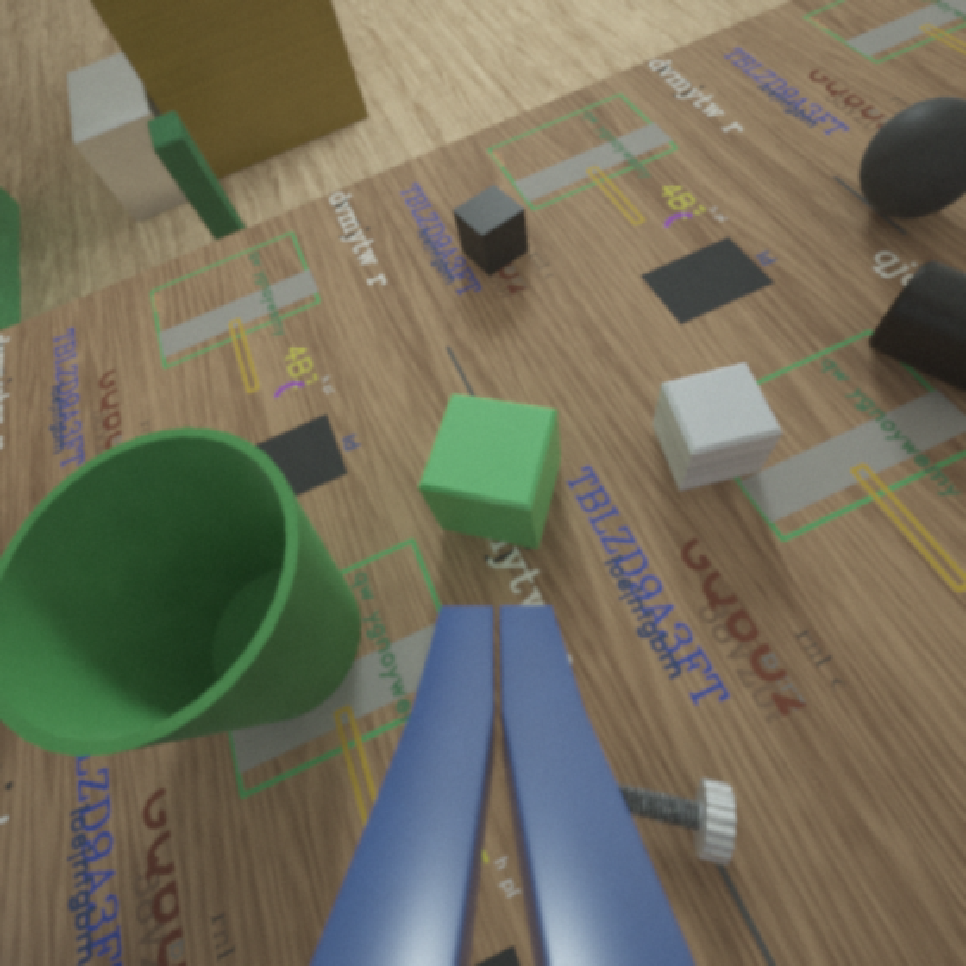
Please report the distance between the fingertips and the bolt located at (x=692, y=815). (in inches)
=> 3.8 inches
how far from the cube located at (x=492, y=230) are the gripper tips right now
(in inches)
=> 7.9 inches
tool tip to the surface at (x=765, y=163), in tool frame
(in inches)
=> right by 5.1 inches; up by 3.9 inches; forward by 9.1 inches
Does the ball located at (x=916, y=159) sit on the left-hand side of the gripper in this picture? Answer yes or no.
=> no
wrist view, how much up or down to line the jaws with the ball located at (x=916, y=159)? (in inches)
=> up by 3.6 inches
